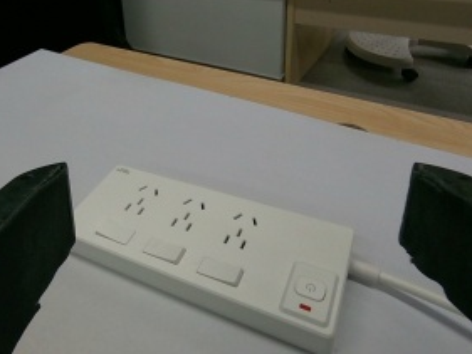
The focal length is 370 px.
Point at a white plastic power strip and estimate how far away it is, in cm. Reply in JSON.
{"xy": [246, 257], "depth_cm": 25.0}
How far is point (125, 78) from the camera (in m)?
0.546
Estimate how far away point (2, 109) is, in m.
0.502
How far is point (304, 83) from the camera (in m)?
1.754
